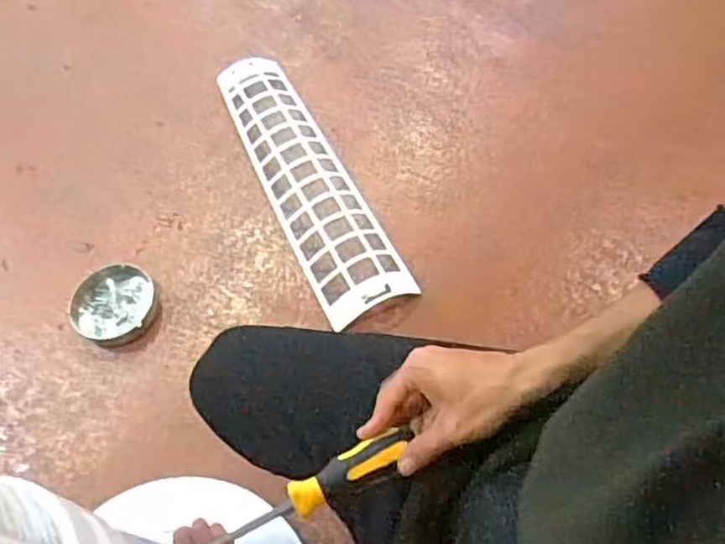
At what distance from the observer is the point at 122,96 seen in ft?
3.905

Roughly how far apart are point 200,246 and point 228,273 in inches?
2.73

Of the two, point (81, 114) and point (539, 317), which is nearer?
point (539, 317)

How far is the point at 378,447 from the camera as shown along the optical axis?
1.692 feet

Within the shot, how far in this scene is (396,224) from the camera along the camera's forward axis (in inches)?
39.64

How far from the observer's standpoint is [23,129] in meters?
1.172

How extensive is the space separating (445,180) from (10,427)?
71.0cm

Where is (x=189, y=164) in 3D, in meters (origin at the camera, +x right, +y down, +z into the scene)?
(-0.283, -0.176, 1.102)

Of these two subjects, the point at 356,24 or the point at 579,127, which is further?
the point at 356,24

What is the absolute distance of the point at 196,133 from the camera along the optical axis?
44.65 inches

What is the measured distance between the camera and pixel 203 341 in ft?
3.054

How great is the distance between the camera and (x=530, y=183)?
102.9cm

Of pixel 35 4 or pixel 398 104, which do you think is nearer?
pixel 398 104

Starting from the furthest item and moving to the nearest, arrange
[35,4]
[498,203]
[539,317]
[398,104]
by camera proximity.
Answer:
1. [35,4]
2. [398,104]
3. [498,203]
4. [539,317]

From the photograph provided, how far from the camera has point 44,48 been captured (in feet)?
4.138

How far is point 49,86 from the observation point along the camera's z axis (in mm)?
1214

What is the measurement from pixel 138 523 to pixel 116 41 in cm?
89.8

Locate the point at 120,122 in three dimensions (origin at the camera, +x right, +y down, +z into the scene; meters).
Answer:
(-0.417, -0.258, 1.160)

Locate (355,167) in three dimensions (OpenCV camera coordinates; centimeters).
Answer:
(-1.1, -16.5, 106.5)

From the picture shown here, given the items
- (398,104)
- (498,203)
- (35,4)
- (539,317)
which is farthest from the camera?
(35,4)

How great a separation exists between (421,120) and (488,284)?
1.043 ft

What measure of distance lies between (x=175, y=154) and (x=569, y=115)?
64.6cm

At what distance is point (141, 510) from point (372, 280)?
1.344 feet
